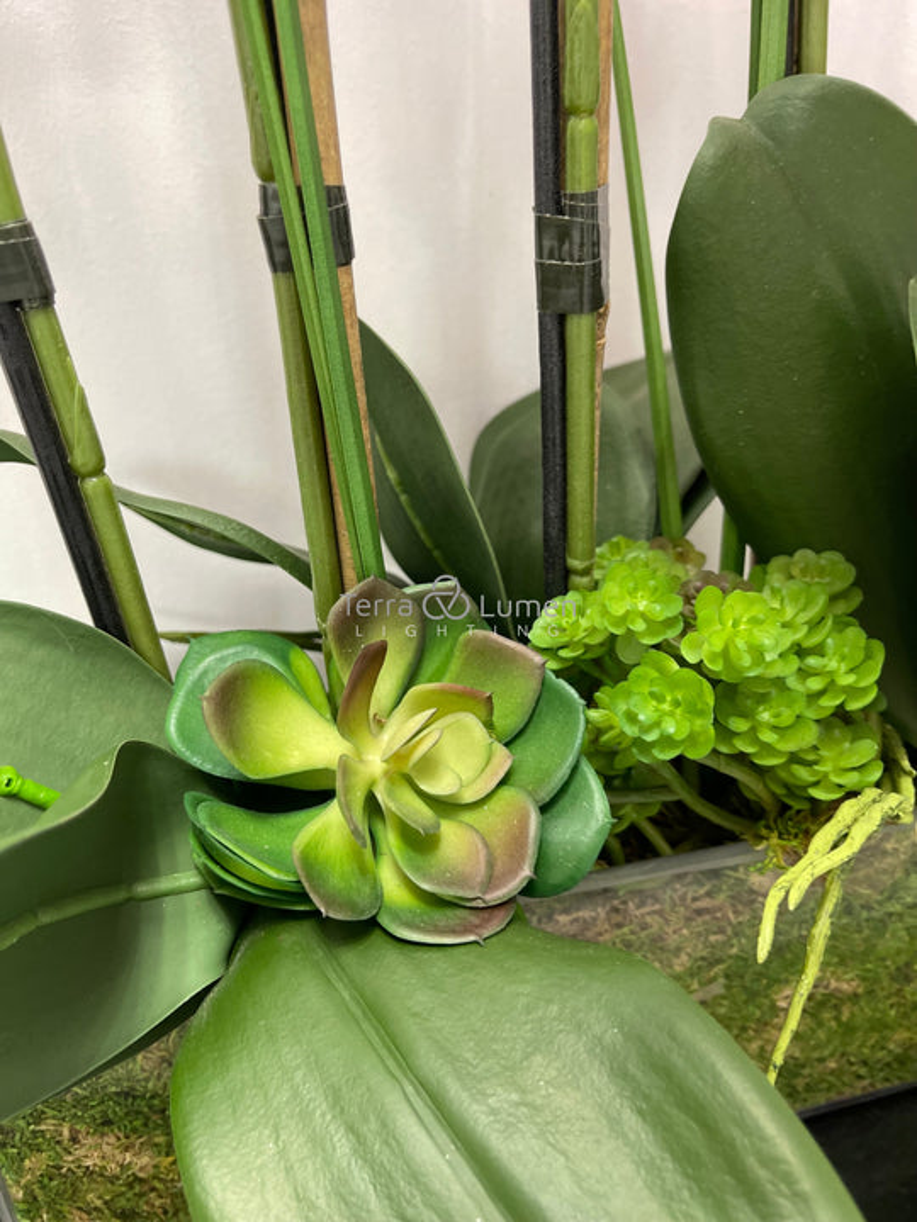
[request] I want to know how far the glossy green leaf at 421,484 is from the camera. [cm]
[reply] 49.3 cm.
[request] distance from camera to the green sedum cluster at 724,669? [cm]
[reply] 42.7 cm.
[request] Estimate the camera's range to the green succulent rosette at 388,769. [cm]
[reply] 42.0 cm.
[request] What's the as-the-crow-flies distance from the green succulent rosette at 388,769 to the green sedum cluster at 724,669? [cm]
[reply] 9.3 cm.
